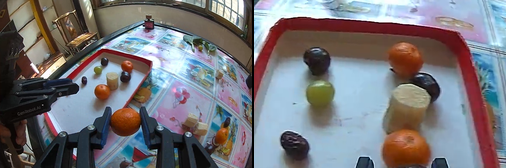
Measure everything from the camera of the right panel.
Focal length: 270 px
depth check: the green grape near (320, 93) vs the red-rimmed tray near (467, 73), which is farther
Use a full sentence. For the green grape near (320, 93) versus the red-rimmed tray near (467, 73), the deeper object is the red-rimmed tray.
I'm curious how wide the green grape near (320, 93) is. Use a full sentence. The estimated width of the green grape near (320, 93) is 24mm.
